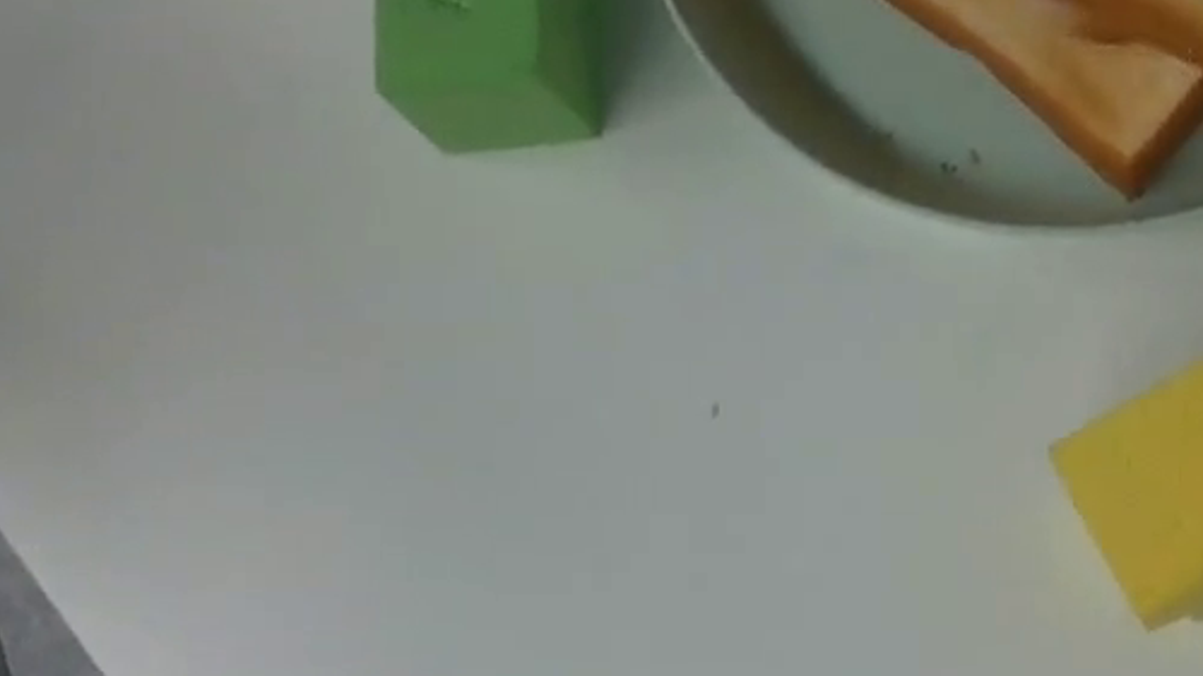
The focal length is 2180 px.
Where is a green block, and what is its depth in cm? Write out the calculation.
Location: (487, 1)
Endpoints: (376, 36), (597, 24)
Size in the image = sqrt((597 - 376)**2 + (36 - 24)**2) = 221 px
Physical size ~ 4.5 cm
Depth = focal length * physical size / size in the image = 2180 * 4.5 / 221 = 44.4 cm
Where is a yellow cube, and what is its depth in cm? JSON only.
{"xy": [1172, 470], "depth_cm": 38.4}
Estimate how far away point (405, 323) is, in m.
0.463
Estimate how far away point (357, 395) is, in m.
0.463
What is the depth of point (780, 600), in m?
0.434
